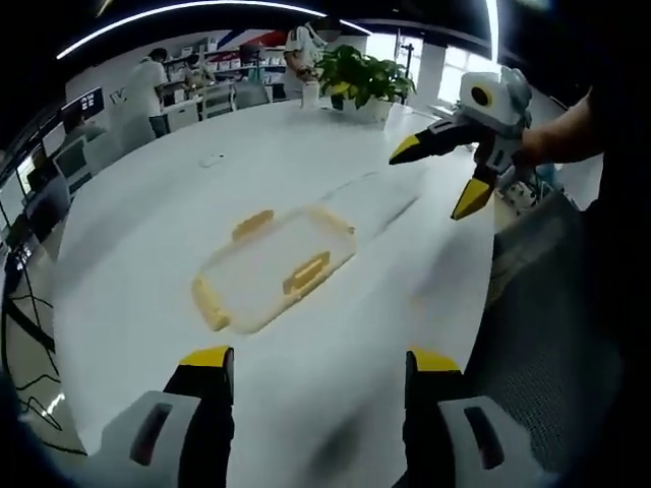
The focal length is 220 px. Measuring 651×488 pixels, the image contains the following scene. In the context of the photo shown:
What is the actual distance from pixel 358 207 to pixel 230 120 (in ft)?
2.538

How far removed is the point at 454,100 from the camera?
142.27 inches

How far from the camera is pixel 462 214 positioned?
16.6 centimetres

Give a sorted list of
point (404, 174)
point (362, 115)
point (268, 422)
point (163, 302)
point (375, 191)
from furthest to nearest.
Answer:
point (362, 115) → point (404, 174) → point (375, 191) → point (163, 302) → point (268, 422)

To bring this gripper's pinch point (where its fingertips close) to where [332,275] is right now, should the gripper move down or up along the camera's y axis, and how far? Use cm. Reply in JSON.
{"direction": "up", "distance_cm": 2.5}

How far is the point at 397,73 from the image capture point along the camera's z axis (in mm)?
553

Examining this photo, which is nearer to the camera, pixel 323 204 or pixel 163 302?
pixel 163 302

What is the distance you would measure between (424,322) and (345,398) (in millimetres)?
113

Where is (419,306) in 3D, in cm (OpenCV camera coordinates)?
(10.7, 6.1, 21.6)

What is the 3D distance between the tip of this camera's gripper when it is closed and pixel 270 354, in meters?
0.079

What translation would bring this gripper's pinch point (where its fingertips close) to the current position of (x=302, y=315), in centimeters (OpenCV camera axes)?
(-1.7, 1.2, 7.9)

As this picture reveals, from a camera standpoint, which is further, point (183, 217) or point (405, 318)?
point (183, 217)

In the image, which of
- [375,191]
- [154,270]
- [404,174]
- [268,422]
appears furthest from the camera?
[404,174]

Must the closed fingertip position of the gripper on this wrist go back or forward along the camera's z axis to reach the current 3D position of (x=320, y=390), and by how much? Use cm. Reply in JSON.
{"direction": "forward", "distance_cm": 3.1}

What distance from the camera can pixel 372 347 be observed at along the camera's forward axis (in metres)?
0.184

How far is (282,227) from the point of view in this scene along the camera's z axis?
285 mm

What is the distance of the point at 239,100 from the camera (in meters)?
2.007

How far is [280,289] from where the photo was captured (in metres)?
0.222

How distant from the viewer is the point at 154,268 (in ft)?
0.729

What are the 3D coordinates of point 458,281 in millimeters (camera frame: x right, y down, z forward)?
(178, 39, 241)

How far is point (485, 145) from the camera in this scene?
0.171 meters

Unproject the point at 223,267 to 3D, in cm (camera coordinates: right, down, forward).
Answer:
(-11.6, 1.9, 23.3)

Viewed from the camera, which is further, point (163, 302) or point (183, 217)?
point (183, 217)

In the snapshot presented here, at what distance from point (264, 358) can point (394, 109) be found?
5.044 feet

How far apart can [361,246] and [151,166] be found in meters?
0.634

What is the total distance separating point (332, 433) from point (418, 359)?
0.109 m

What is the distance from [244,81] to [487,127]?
2.925m
